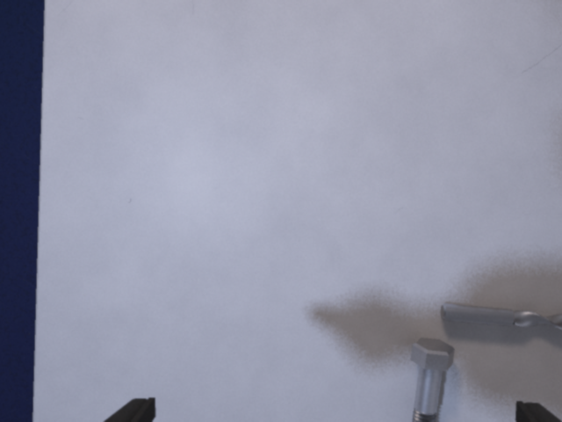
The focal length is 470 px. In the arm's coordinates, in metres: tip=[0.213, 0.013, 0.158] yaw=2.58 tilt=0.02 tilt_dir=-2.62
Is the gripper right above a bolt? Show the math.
Bolt: pixel (429, 375)
Going straight down, the gripper lands at: (334, 294)
Offset right in the image ~ 0.048 m
Offset up in the image ~ -0.037 m
Image right, in the arm's axes = (cos(yaw), sin(yaw)) = (cos(2.58), sin(2.58)) = (-0.846, 0.533)
Image up, in the arm's axes = (-sin(yaw), cos(yaw)) = (-0.533, -0.846)
Move = offset right * image right + offset up * image up = 0.048 * (-0.846, 0.533) + (-0.037) * (-0.533, -0.846) = (-0.021, 0.057) m
Goal = tip + move = (0.213, 0.013) + (-0.021, 0.057) = (0.192, 0.070) m
Distance to move = sqrt((-0.021)**2 + 0.057**2) = 0.061 m
Lined up (within 0.02 m)? 0.061 >= 0.02, so no
